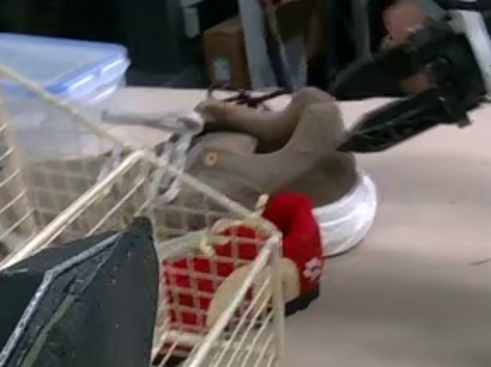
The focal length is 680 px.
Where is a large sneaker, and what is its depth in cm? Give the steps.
Pixel: (257, 151)
Edge pixels: (206, 103), (376, 204)
Apparent size = √((376 − 206)² + (204 − 103)²) = 198 px
Physical size ≈ 14.5 cm
Depth = focal length × physical size / apparent size = 680 × 14.5 / 198 = 49.8 cm
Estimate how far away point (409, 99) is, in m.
0.412
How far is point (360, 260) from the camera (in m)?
0.479
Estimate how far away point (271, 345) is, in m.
0.363
